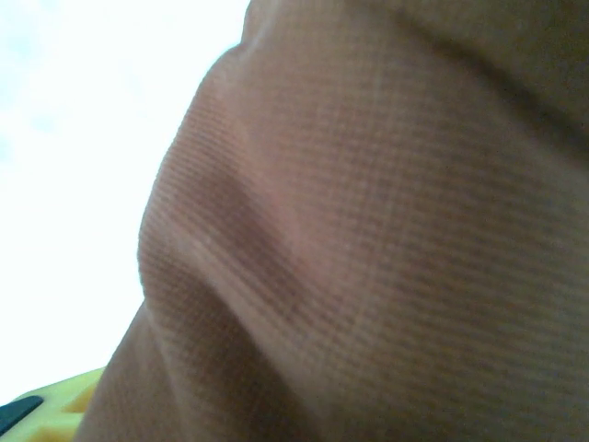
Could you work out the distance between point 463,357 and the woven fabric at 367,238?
2.0 centimeters

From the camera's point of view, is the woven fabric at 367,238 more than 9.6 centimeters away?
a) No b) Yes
a

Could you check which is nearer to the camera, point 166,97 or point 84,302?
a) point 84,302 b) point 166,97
b

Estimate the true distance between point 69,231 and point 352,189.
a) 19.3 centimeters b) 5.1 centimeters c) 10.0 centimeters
a

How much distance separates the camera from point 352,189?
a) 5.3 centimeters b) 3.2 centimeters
a

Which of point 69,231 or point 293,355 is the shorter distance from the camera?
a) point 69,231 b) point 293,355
b

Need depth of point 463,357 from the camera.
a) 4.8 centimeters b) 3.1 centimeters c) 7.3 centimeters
a

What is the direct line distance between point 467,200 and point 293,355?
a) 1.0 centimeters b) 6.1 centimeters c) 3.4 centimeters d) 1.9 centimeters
c

